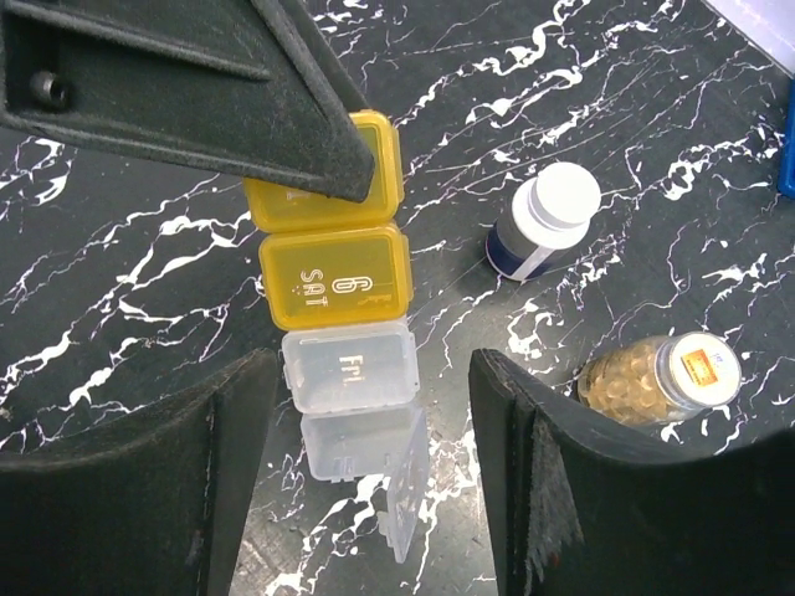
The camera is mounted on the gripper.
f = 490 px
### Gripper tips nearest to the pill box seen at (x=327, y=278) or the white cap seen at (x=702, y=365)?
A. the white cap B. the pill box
B

